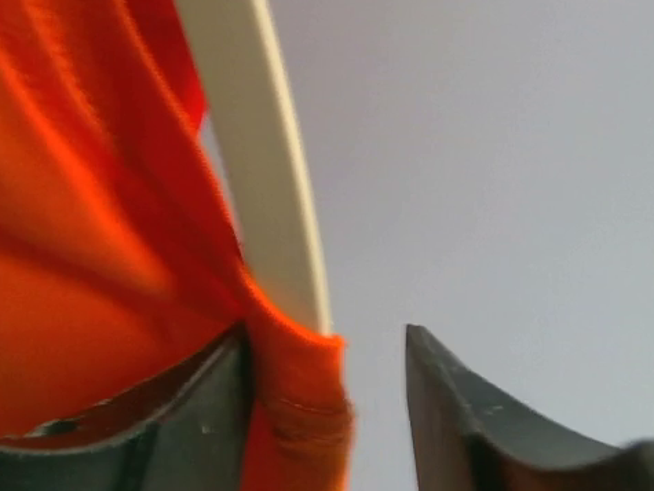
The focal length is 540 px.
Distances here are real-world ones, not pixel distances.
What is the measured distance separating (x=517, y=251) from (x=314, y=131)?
255 mm

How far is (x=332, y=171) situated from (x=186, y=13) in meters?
0.43

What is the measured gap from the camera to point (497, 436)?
72mm

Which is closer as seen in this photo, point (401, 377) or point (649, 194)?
point (649, 194)

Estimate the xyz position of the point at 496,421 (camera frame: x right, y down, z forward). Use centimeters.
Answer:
(2.6, 2.7, 7.9)

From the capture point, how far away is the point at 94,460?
0.06 metres

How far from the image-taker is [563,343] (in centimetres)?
65.1

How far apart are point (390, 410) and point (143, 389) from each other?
27.07 inches

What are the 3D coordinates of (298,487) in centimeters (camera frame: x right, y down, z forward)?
(-0.8, 6.3, 13.9)

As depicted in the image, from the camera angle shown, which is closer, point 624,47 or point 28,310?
point 28,310

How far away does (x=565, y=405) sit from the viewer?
716 millimetres

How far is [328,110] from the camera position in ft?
1.66

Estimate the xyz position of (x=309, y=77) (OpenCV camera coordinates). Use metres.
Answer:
(-0.015, -0.150, 0.490)

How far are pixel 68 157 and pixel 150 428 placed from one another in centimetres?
9.1

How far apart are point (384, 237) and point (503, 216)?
0.13 metres

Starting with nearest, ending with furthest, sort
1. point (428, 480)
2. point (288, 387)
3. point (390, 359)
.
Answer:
1. point (428, 480)
2. point (288, 387)
3. point (390, 359)

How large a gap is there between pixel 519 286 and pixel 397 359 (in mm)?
181

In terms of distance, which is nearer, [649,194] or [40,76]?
[40,76]

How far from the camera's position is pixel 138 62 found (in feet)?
0.45

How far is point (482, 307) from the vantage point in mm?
628

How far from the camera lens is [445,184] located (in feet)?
1.78

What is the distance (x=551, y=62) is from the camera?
469mm

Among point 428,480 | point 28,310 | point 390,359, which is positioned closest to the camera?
point 428,480
